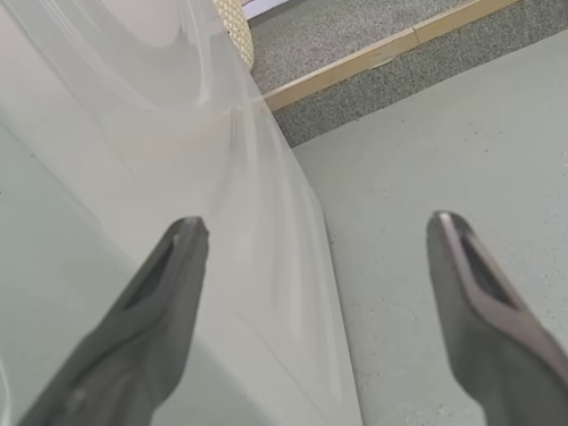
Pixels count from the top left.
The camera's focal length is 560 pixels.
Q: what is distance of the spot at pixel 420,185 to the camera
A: Around 77.9 centimeters.
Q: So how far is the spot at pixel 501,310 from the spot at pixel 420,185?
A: Around 71.4 centimeters, point to point.
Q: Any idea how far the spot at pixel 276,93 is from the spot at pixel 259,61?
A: approx 12.5 centimeters
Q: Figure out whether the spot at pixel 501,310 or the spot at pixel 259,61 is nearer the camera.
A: It looks like the spot at pixel 501,310 is nearer.
